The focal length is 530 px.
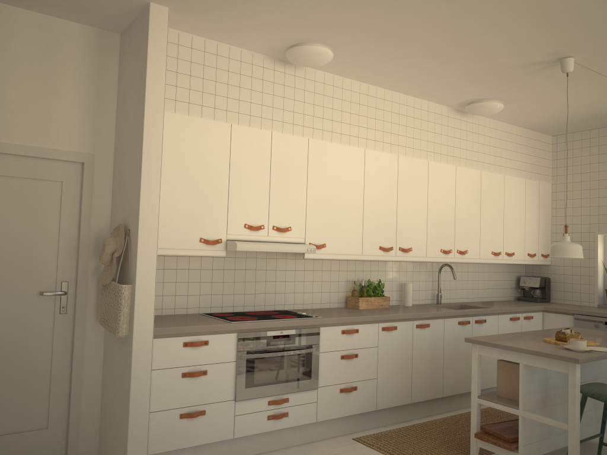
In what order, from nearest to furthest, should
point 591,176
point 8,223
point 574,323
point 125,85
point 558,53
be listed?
point 8,223 → point 125,85 → point 558,53 → point 574,323 → point 591,176

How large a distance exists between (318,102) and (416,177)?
126 centimetres

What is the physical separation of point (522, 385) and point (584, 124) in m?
3.55

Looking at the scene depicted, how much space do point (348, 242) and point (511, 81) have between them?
191cm

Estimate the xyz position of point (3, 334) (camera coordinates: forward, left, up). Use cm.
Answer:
(326, 186, -69)

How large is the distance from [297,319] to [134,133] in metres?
1.71

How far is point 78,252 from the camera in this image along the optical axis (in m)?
3.50

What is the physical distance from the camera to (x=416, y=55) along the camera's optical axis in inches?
153

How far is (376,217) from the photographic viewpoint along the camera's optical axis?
4.58 metres

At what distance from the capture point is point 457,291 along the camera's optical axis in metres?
5.70

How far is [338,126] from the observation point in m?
4.37

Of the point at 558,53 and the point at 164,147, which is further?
the point at 558,53

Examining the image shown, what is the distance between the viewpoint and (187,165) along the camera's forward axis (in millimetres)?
3586

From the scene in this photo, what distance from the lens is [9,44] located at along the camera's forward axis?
328 cm

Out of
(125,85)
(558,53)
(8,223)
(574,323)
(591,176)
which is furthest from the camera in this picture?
(591,176)

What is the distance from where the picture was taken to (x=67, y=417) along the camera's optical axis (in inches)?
136

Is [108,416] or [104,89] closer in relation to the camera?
[108,416]

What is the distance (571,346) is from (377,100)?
8.24 feet

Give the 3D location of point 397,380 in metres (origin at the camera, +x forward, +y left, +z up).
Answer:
(4.37, -0.78, -1.30)

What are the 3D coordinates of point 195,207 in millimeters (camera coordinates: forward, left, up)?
(3612, 743, 110)

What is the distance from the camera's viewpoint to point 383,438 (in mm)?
4043

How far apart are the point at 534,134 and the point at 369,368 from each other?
3.57 meters

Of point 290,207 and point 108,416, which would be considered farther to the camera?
point 290,207
